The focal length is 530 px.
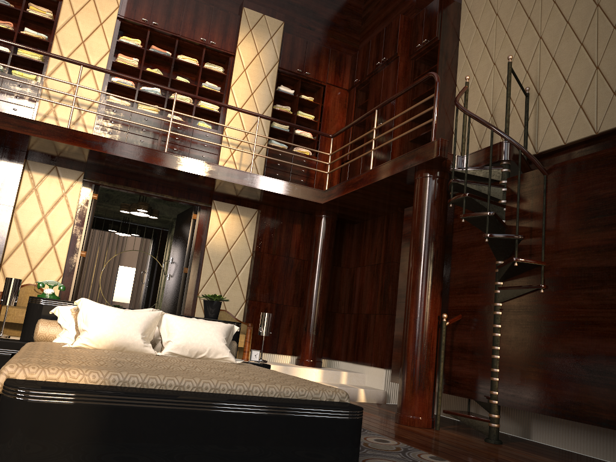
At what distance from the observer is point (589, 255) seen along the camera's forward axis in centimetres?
353

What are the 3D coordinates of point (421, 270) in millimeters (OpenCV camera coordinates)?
(977, 339, 4596)

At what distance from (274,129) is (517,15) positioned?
328 cm

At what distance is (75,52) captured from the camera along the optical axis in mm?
6159

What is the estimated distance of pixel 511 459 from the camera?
11.0 feet

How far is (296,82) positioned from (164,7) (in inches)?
78.2

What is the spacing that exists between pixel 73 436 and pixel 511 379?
3.17 meters

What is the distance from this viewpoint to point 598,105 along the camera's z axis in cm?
436

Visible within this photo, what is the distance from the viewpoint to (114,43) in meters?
6.48

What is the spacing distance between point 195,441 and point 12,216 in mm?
4724

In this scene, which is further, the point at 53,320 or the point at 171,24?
the point at 171,24

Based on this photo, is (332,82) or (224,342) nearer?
(224,342)

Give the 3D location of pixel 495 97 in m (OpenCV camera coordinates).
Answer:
(1.94, -1.38, 5.53)

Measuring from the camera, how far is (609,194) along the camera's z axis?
11.4 ft

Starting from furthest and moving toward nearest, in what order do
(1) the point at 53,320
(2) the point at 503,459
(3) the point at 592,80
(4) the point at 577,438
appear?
(3) the point at 592,80 > (4) the point at 577,438 > (1) the point at 53,320 > (2) the point at 503,459

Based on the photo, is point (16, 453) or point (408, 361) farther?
point (408, 361)

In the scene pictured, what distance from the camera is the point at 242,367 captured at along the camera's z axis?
9.80 feet

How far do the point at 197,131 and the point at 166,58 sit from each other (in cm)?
104

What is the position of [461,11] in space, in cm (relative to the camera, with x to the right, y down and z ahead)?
(183, -263, 638)

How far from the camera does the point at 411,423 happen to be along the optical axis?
170 inches

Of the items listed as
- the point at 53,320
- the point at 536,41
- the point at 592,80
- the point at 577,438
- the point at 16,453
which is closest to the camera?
the point at 16,453

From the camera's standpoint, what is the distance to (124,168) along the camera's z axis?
5.92 meters

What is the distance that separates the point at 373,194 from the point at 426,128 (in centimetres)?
141
